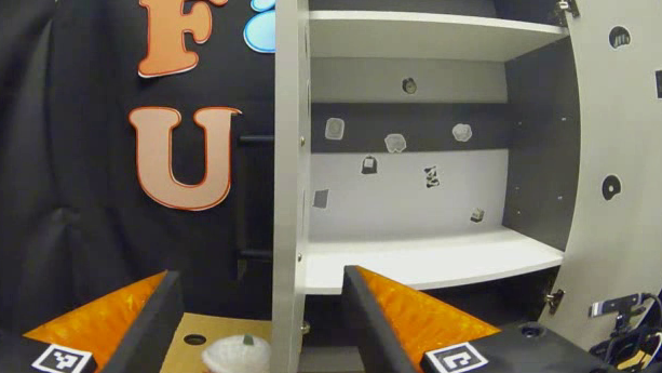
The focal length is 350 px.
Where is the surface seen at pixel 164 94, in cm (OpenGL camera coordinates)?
(-43.1, 26.2, -79.1)

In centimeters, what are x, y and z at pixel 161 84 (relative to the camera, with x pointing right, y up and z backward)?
(-44.0, 29.2, -78.4)

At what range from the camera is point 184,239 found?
87.5cm

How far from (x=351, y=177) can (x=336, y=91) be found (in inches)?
8.37

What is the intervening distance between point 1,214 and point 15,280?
22.7 cm

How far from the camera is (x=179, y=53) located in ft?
2.534

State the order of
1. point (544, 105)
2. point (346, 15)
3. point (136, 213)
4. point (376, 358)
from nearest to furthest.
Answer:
point (376, 358)
point (346, 15)
point (544, 105)
point (136, 213)

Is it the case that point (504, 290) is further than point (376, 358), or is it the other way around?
point (504, 290)

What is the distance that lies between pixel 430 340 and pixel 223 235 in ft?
2.806

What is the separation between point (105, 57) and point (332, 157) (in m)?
0.695

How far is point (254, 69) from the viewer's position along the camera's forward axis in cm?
81.0

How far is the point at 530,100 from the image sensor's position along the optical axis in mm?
649

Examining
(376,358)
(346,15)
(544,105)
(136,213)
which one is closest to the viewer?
(376,358)

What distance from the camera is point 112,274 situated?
0.885m

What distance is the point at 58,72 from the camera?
71.3cm

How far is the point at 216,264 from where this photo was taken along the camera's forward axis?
906mm

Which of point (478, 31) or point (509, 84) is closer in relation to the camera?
point (478, 31)

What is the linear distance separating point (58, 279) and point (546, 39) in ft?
4.551

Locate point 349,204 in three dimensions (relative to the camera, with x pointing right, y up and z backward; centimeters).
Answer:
(4.1, -4.7, -76.4)

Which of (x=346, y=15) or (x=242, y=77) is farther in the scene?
(x=242, y=77)

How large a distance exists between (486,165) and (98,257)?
3.607 ft

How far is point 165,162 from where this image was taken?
82.8 cm

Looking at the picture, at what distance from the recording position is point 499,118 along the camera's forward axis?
0.742 meters
